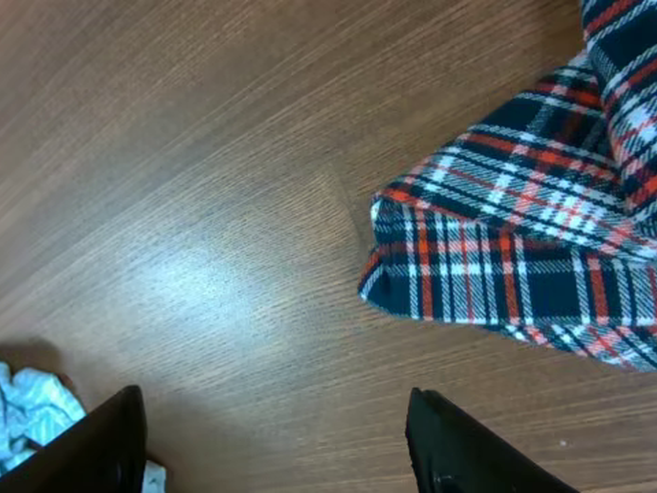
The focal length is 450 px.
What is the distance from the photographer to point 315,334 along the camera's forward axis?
289 millimetres

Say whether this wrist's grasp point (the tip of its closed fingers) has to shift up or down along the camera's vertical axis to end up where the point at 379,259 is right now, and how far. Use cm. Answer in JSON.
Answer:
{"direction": "up", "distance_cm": 2.8}

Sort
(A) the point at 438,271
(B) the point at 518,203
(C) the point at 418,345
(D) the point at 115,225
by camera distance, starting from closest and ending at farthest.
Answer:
(B) the point at 518,203 < (A) the point at 438,271 < (C) the point at 418,345 < (D) the point at 115,225

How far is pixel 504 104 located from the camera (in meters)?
0.220

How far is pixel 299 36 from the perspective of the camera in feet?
0.886

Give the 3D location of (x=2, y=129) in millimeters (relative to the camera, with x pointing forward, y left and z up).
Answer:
(379, 300, 108)

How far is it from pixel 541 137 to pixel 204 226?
0.213 metres

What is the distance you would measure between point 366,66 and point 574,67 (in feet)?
0.341

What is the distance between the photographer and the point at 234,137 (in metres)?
0.293

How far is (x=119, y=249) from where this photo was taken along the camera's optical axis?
342 millimetres

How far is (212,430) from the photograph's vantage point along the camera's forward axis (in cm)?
32.8

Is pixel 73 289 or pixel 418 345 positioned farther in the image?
pixel 73 289

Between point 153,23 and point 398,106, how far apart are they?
19.1cm

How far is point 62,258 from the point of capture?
1.207ft

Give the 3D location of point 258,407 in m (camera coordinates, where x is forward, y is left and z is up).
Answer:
(0.311, 0.050, -0.114)

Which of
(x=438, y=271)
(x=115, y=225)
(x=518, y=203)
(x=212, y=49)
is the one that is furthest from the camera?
(x=115, y=225)

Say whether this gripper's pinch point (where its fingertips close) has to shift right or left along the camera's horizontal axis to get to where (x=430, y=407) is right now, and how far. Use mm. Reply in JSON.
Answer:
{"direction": "right", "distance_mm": 28}

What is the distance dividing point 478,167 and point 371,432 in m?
0.173

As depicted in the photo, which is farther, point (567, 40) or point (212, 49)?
point (212, 49)

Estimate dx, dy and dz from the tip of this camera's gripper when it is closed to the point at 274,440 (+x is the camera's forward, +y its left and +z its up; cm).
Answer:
(21.5, 2.9, -10.2)

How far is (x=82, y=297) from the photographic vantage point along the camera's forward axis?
1.194 ft

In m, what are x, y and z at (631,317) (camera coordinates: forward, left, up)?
(0.203, -0.130, -0.030)

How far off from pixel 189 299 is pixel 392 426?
0.542ft

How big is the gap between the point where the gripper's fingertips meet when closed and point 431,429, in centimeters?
3.0

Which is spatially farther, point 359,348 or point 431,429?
point 359,348

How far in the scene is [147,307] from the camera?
0.338 m

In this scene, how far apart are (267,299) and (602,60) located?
218mm
